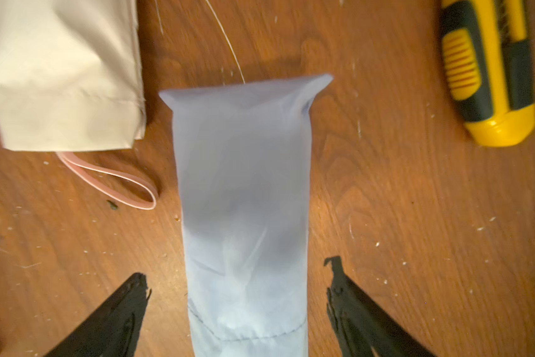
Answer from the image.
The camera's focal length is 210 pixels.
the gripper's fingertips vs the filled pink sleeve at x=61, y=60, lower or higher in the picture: lower
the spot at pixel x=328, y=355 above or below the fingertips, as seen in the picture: below
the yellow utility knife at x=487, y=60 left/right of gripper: right
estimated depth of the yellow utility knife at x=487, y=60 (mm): 109
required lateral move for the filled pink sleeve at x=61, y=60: left
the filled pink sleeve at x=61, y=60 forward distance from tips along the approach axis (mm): 47
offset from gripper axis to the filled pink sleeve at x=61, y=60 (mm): left: 86, up: 84
